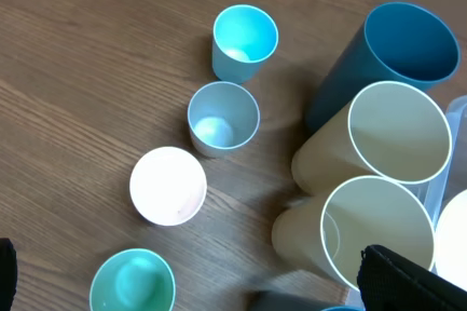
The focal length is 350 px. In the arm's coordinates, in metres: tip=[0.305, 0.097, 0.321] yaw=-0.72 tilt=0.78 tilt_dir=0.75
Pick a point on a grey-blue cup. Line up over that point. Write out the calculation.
Grey-blue cup: pixel (222, 109)
Spot straight below the gripper: (163, 250)
Offset right in the picture ≈ 0.067 m
Offset up in the picture ≈ 0.165 m
Picture right, in the arm's axes = (cos(yaw), sin(yaw)) = (cos(-0.72), sin(-0.72)) = (0.752, -0.659)
Picture up, in the arm's axes = (-sin(yaw), cos(yaw)) = (0.659, 0.752)
Move = offset right × picture right + offset up × picture up = 0.067 × (0.752, -0.659) + 0.165 × (0.659, 0.752) = (0.159, 0.080) m
Target = tip + move = (0.305, 0.097) + (0.159, 0.080) = (0.464, 0.177) m
Length of the move = √(0.159² + 0.080²) = 0.178 m
Lined up to begin with (within 0.02 m)? 0.178 ≥ 0.02, so no
